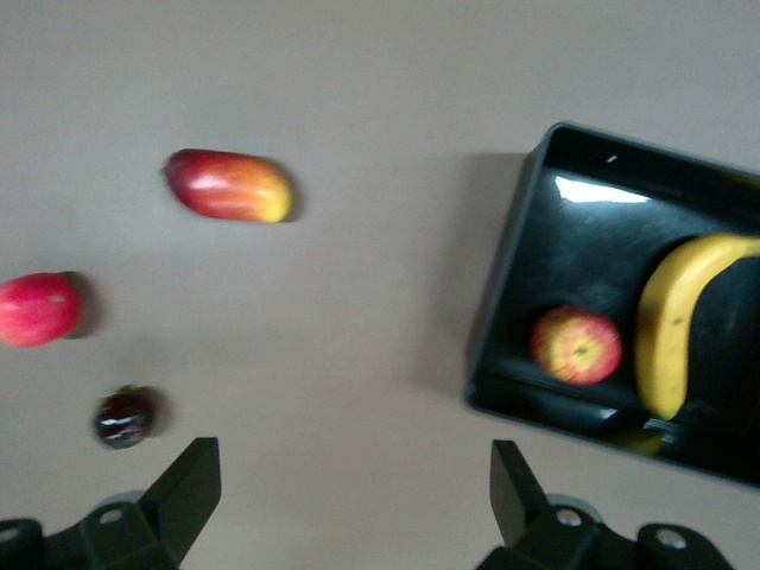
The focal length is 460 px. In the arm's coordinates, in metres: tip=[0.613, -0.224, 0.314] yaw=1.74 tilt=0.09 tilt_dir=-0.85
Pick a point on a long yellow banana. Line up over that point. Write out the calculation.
Long yellow banana: at (677, 284)
Going straight down, the gripper lands at: (397, 308)
Offset right in the image ≈ 0.257 m
Offset up in the image ≈ 0.028 m
Image right, in the arm's axes = (cos(yaw), sin(yaw)) = (cos(1.74), sin(1.74)) = (-0.168, 0.986)
Image up, in the arm's axes = (-sin(yaw), cos(yaw)) = (-0.986, -0.168)
Move = offset right × image right + offset up × image up = 0.257 × (-0.168, 0.986) + 0.028 × (-0.986, -0.168) = (-0.071, 0.249) m
New position = tip + move = (0.613, -0.224) + (-0.071, 0.249) = (0.542, 0.025) m
Length of the move = √((-0.071)² + 0.249²) = 0.259 m
Lined up to begin with (within 0.02 m)? 0.259 ≥ 0.02, so no
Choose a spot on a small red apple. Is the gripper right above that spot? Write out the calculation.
Small red apple: at (576, 344)
Going straight down, the gripper lands at: (397, 308)
Offset right in the image ≈ 0.162 m
Offset up in the image ≈ -0.022 m
Image right, in the arm's axes = (cos(yaw), sin(yaw)) = (cos(1.74), sin(1.74)) = (-0.168, 0.986)
Image up, in the arm's axes = (-sin(yaw), cos(yaw)) = (-0.986, -0.168)
Move = offset right × image right + offset up × image up = 0.162 × (-0.168, 0.986) + (-0.022) × (-0.986, -0.168) = (-0.006, 0.163) m
New position = tip + move = (0.613, -0.224) + (-0.006, 0.163) = (0.607, -0.061) m
Length of the move = √((-0.006)² + 0.163²) = 0.163 m
Lined up (within 0.02 m)? 0.163 ≥ 0.02, so no
